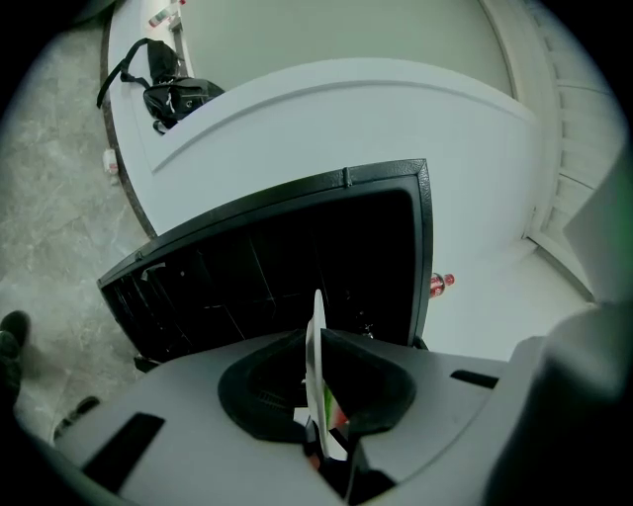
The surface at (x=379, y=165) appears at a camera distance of 141 millimeters.
